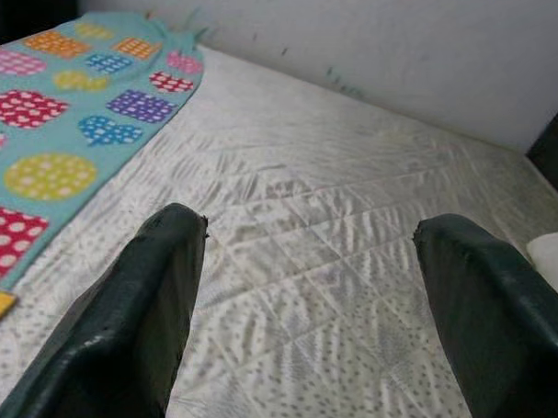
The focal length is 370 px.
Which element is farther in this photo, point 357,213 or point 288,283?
point 357,213

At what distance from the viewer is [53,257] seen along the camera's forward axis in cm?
53.2

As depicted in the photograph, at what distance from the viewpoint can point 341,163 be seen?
3.255 feet

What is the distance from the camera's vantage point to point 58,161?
690 millimetres

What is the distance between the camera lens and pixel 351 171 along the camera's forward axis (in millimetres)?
975

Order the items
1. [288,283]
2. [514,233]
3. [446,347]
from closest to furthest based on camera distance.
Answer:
1. [446,347]
2. [288,283]
3. [514,233]

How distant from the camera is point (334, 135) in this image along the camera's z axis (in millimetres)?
1123

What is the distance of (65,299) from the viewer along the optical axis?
1.601ft

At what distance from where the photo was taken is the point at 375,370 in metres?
0.533

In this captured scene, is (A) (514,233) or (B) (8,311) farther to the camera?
(A) (514,233)

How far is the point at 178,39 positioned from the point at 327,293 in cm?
111.6

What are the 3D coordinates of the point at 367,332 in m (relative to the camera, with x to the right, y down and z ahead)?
(0.137, 0.192, 0.583)

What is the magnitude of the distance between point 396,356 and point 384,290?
0.130 m

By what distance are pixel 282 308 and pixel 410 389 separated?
212 mm

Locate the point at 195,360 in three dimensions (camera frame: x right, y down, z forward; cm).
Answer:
(-10.5, 19.1, 47.2)

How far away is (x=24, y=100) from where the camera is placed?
0.807 m

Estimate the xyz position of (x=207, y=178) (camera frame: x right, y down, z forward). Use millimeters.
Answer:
(-149, -63, 776)

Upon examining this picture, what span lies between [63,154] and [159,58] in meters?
0.593

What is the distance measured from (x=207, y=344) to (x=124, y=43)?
1051mm

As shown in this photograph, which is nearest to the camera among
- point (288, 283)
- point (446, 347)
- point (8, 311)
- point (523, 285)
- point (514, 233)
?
point (523, 285)

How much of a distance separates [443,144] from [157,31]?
3.581ft

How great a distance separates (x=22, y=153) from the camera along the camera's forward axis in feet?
2.228

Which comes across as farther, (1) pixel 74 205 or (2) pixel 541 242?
(2) pixel 541 242
